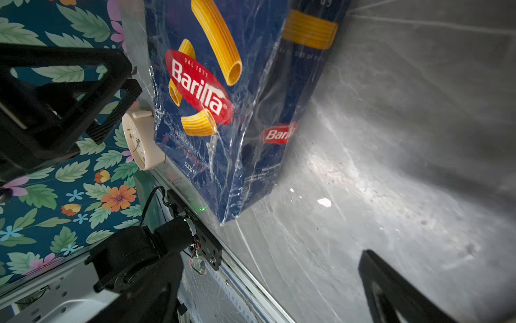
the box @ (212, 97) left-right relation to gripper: left
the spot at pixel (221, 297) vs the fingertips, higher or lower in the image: lower
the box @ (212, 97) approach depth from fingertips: 7.5 cm
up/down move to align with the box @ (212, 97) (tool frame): 6.4 cm up
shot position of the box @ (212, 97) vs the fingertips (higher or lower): higher
